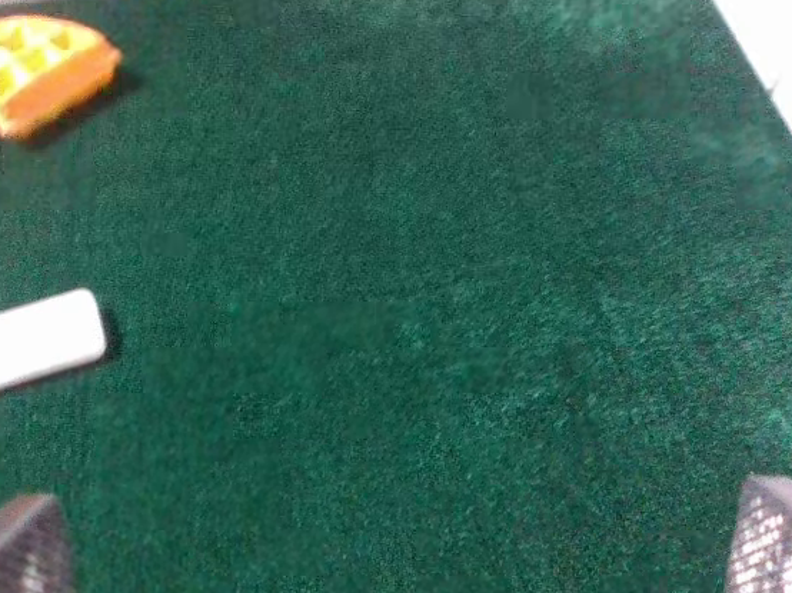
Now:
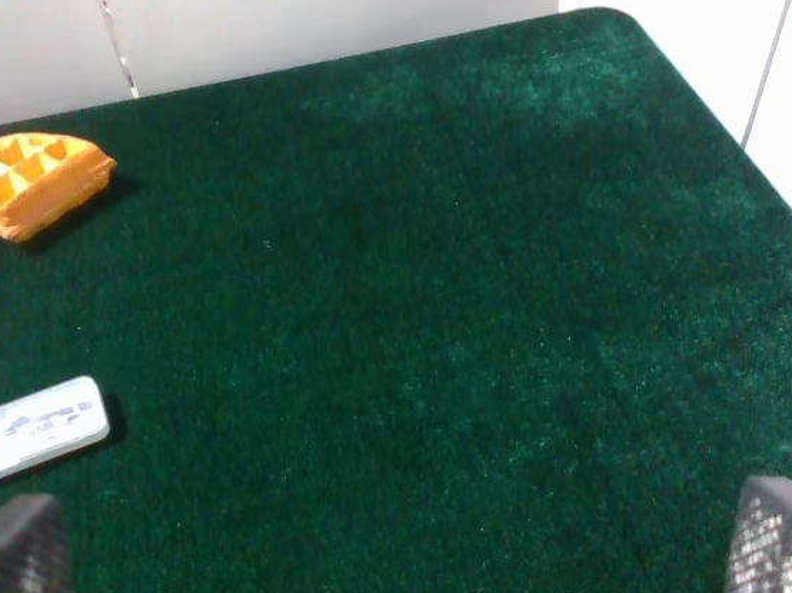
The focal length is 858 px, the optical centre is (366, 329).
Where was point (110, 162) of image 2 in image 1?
[116, 55]
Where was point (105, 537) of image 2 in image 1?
[99, 455]
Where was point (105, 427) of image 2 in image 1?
[102, 347]
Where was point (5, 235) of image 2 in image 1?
[4, 128]
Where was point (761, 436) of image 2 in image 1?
[753, 403]
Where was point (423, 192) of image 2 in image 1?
[439, 115]
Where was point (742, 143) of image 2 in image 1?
[771, 89]
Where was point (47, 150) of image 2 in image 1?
[52, 38]
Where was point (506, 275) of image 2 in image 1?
[516, 214]
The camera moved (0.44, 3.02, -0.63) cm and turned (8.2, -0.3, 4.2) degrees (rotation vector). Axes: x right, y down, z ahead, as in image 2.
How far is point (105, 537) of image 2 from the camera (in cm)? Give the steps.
Same point in image 1: (99, 455)
Lens distortion: small
Without the rotation = (99, 455) rotated by (-8.2, 0.3, -4.2) degrees = (110, 604)
Parallax in y = 604 − 537 = 67 px
Pixels from centre = 604 − 329 = 275 px
Depth = (focal length × move down − pixels from centre × move ahead) ÷ parallax = (858 × 3.02 − 275 × (-0.63)) ÷ 67 = (2591.16 − (-173.25)) ÷ 67 = 2764.41 ÷ 67 = 41.3 cm
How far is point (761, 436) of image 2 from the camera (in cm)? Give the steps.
Same point in image 1: (753, 403)
Lens distortion: small
Without the rotation = (753, 403) rotated by (-8.2, 0.3, -4.2) degrees = (776, 500)
Parallax in y = 500 − 436 = 64 px
Pixels from centre = 500 − 329 = 171 px
Depth = (focal length × move down − pixels from centre × move ahead) ÷ parallax = (858 × 3.02 − 171 × (-0.63)) ÷ 64 = (2591.16 − (-107.73)) ÷ 64 = 2698.89 ÷ 64 = 42.2 cm
